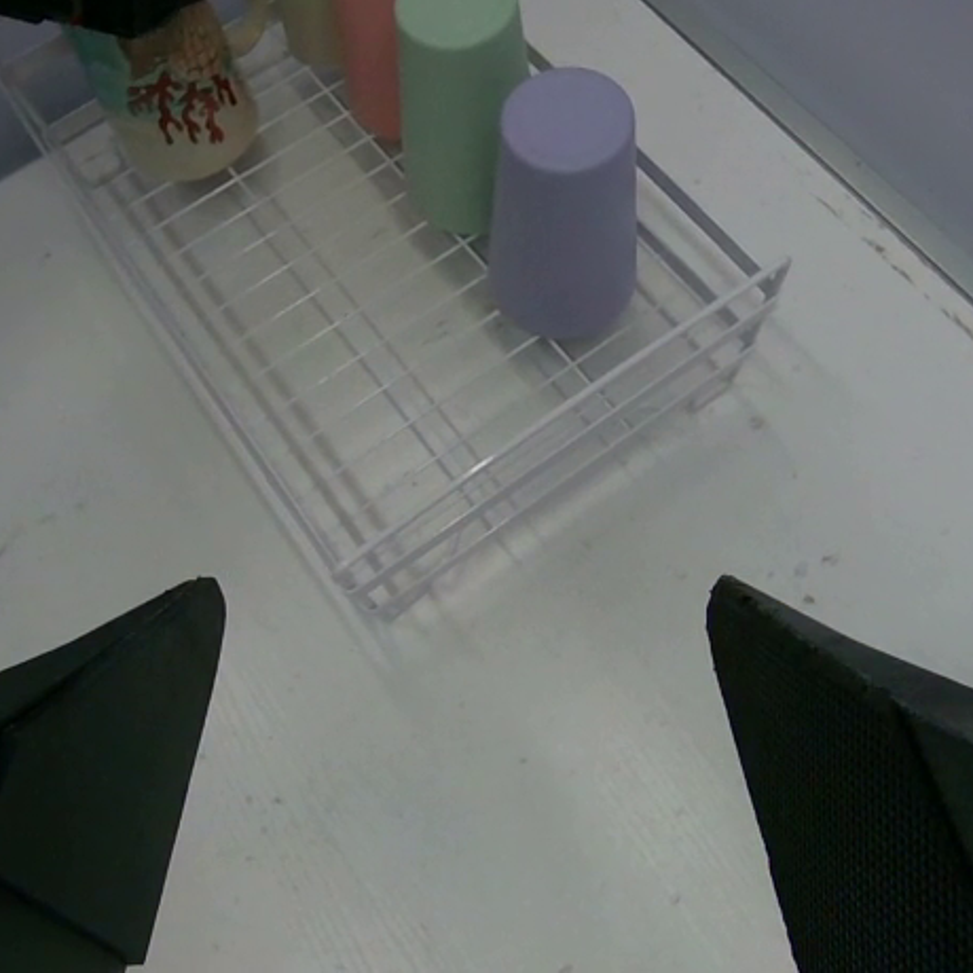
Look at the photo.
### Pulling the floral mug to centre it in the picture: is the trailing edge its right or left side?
Left.

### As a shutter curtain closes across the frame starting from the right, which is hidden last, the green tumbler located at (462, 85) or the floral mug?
The floral mug.

